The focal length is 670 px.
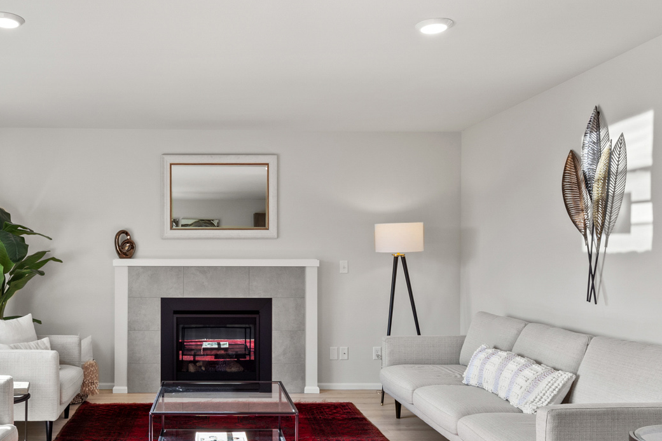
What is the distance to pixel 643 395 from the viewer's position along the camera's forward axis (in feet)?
10.4

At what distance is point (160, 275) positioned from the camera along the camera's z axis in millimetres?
5599

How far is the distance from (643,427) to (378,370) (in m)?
3.55

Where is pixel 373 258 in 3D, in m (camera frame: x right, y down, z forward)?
(0.35, 0.35, 6.09)

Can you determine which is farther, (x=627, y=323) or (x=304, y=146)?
(x=304, y=146)

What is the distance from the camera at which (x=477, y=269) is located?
590 cm

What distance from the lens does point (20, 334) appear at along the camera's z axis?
4.39m

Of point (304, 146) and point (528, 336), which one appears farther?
point (304, 146)

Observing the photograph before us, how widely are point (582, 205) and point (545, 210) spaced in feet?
1.66

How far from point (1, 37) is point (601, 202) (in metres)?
3.36

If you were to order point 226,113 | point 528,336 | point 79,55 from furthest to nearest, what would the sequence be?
point 226,113 → point 528,336 → point 79,55

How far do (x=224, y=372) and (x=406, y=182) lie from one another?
7.67 feet

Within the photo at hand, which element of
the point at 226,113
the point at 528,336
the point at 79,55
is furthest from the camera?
the point at 226,113

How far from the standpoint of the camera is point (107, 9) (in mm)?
2913

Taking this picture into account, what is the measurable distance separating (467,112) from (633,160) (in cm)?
177

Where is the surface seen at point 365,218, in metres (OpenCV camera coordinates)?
(0.28, -0.01, 6.10)

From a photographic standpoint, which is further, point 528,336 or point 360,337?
point 360,337

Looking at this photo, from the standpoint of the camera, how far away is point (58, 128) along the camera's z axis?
554 cm

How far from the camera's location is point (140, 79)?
4076mm

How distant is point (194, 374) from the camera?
567 centimetres

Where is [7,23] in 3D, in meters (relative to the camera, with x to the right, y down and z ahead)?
(-1.50, -0.92, 2.97)

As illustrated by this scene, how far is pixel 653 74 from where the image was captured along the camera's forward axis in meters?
3.78

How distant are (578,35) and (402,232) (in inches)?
85.5
